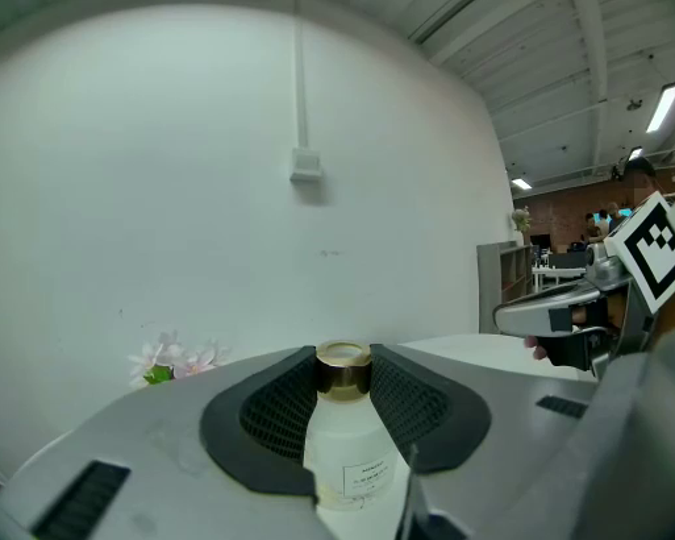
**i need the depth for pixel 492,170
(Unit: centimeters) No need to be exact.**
Looking through the camera, pixel 492,170 is about 116 centimeters away.

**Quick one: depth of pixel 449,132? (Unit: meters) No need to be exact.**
Measured from the camera, pixel 449,132 is 0.89 meters away.

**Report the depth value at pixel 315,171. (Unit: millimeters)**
From the lens, pixel 315,171 is about 504 millimeters away.

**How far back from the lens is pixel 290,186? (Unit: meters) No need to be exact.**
Pixel 290,186 is at a depth of 0.51 meters.

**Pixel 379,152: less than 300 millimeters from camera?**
no

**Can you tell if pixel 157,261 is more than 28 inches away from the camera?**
no

